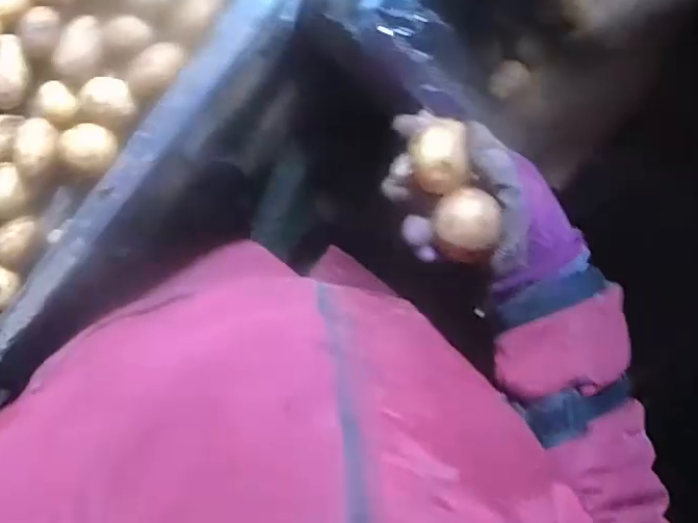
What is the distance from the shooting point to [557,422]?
1.372ft

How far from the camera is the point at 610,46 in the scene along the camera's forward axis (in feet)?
2.165

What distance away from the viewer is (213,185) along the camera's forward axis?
130.9cm

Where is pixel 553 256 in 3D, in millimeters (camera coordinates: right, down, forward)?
(139, 2, 418)

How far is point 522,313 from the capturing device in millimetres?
426

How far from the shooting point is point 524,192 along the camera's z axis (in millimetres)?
414

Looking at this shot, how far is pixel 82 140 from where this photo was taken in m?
0.479

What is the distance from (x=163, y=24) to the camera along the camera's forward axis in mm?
476

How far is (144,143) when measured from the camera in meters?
0.481

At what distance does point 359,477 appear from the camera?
228 millimetres
